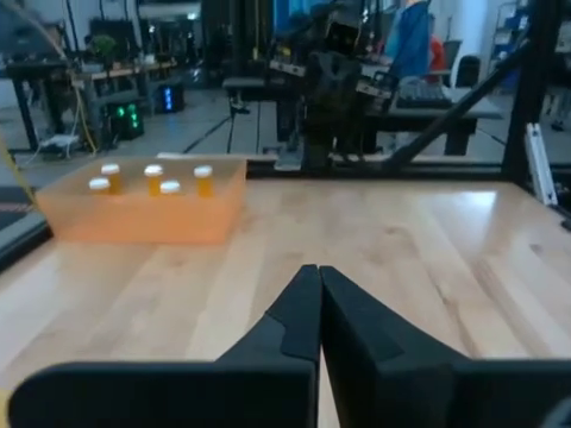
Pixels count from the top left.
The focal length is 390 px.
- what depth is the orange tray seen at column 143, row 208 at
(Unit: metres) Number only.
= 0.480
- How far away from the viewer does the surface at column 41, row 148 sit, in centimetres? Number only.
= 372.5
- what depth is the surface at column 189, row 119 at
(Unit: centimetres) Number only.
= 455.1
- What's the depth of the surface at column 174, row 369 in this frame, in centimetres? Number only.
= 3.5
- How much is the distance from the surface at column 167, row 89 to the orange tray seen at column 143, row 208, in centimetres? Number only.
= 434.0
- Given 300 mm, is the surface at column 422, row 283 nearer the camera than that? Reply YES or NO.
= NO
